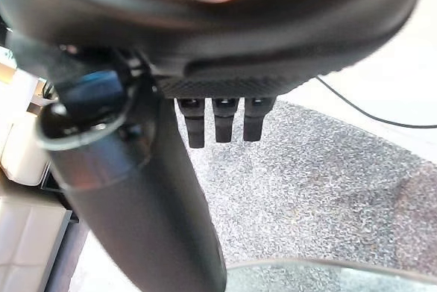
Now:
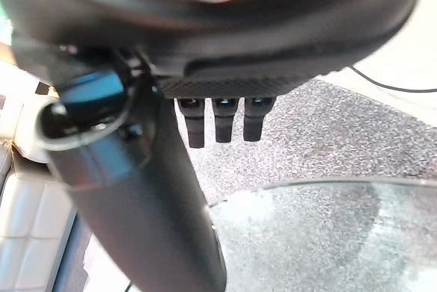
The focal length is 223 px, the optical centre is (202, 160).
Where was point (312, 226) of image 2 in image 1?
[311, 260]
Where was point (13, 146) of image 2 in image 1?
[0, 167]
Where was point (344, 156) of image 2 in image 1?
[341, 187]
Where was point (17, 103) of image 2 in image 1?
[6, 123]
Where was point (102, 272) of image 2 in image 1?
out of view
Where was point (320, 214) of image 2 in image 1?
[319, 248]
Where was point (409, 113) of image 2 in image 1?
[403, 147]
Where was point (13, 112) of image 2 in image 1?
[1, 132]
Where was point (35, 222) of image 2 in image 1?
[18, 248]
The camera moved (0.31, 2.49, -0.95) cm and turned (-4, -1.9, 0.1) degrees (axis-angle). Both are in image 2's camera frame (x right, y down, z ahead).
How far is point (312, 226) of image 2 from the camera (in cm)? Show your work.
Match in image 1: (311, 260)
Lens distortion: small
Corrected for the turn = (311, 260) rotated by (4, 1.9, -0.1) degrees = (317, 243)
Disparity in y = 243 - 226 = 17 px
Pixels from centre = 243 - 160 = 83 px
Depth = (focal length × move down - pixels from centre × move ahead) / disparity = (223 × 2.49 - 83 × (-0.95)) / 17 = (555.27 - (-78.85)) / 17 = 634.12 / 17 = 37.3 cm
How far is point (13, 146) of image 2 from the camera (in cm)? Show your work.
Match in image 1: (0, 167)
Lens distortion: small
Corrected for the turn = (0, 167) rotated by (4, 1.9, -0.1) degrees = (13, 152)
Disparity in y = 152 - 146 = 6 px, too small to triangulate
Estimated depth ≈ 85.8 cm
